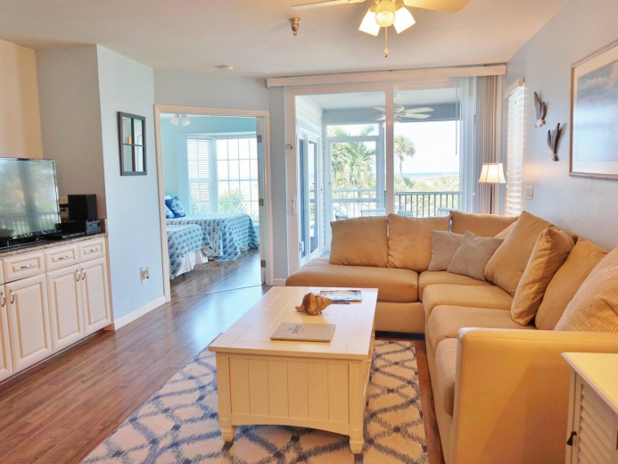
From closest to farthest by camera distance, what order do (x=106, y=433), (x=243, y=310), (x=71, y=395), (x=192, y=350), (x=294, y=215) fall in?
(x=106, y=433) < (x=71, y=395) < (x=192, y=350) < (x=243, y=310) < (x=294, y=215)

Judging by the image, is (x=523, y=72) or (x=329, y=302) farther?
(x=523, y=72)

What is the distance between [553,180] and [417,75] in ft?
7.08

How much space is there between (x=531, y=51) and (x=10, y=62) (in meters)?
4.31

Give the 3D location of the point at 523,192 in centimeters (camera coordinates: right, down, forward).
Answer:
(198, -37, 444)

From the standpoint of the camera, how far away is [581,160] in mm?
2912

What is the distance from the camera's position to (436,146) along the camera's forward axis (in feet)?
17.9

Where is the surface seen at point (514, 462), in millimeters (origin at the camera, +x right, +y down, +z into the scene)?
(779, 876, 1821)

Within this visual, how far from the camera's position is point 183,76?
5.10m

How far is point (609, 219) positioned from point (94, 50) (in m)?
3.94

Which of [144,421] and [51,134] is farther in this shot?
[51,134]

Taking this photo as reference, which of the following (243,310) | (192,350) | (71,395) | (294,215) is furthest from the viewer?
(294,215)

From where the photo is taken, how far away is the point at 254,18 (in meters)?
3.38

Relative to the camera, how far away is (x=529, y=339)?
1.75 metres

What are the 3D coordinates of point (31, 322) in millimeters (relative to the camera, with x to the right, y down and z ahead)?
(-1929, 630, 3246)

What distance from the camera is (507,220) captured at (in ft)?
14.0

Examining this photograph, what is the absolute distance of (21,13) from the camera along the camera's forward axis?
312cm

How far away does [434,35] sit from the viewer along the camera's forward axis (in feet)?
12.7

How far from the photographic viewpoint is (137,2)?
3.01m

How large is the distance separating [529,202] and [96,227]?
3740 millimetres

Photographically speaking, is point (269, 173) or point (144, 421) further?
point (269, 173)

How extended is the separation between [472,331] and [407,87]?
3976 mm

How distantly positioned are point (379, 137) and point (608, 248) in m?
3.41
